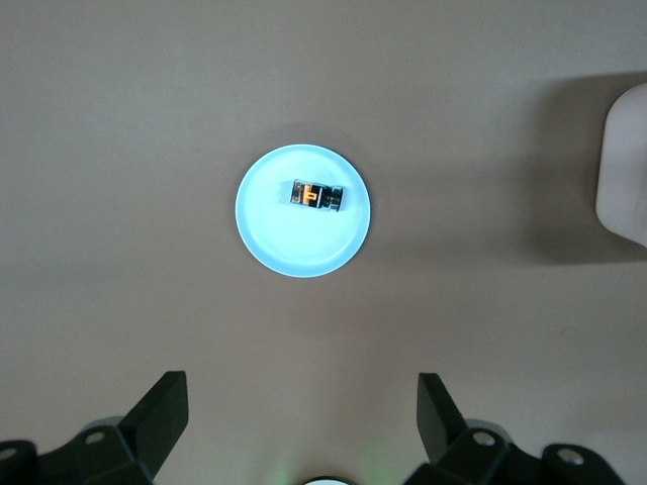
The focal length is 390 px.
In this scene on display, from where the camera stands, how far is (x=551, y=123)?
1.700 ft

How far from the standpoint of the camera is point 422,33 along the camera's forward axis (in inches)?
19.42

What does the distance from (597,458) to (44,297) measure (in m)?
0.708

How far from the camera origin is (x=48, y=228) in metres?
0.568

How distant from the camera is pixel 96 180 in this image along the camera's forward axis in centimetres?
54.8

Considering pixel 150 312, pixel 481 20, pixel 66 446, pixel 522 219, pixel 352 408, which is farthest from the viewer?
pixel 352 408

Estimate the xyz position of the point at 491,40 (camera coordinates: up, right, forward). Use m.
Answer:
(0.262, 0.210, 0.494)

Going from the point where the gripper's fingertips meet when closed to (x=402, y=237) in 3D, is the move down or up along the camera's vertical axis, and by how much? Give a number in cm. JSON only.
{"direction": "up", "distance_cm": 7.5}

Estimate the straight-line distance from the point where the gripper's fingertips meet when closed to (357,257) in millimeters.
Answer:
413

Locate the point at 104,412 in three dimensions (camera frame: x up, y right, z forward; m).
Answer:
(-0.277, -0.371, 0.649)

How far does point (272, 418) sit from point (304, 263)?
279 mm

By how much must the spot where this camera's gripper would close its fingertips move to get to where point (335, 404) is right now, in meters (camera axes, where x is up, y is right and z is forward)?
(-0.195, 0.024, 0.472)

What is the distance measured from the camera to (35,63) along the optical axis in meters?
0.510

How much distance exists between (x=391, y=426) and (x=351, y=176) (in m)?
0.417

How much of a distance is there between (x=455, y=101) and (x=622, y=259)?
33.8 centimetres

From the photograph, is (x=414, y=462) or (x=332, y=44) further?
(x=414, y=462)

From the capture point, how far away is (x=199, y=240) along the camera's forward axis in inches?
22.41

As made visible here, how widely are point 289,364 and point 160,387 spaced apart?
1.650 feet

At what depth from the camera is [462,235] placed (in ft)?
1.838

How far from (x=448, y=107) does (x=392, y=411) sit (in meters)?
0.473

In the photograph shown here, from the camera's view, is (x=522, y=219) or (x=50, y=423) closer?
(x=522, y=219)

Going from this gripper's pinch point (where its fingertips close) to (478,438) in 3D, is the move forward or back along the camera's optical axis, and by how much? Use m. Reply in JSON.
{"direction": "back", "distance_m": 0.059}

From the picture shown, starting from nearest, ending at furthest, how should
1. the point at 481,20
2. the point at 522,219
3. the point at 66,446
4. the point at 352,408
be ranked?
the point at 66,446, the point at 481,20, the point at 522,219, the point at 352,408

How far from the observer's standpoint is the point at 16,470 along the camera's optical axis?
0.092m

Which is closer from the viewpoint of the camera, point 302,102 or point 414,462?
point 302,102

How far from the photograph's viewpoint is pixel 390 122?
0.522 m

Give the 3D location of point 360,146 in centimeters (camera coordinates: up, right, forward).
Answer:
(13.7, 4.6, 53.1)
